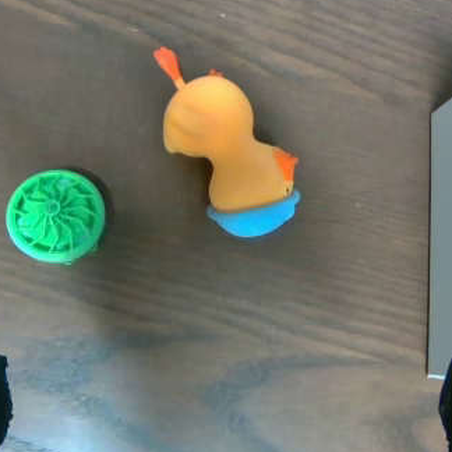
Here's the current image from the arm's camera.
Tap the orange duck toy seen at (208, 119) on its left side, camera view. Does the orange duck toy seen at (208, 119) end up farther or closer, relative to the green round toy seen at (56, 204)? farther
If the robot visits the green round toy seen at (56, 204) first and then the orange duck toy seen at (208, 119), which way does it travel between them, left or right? right
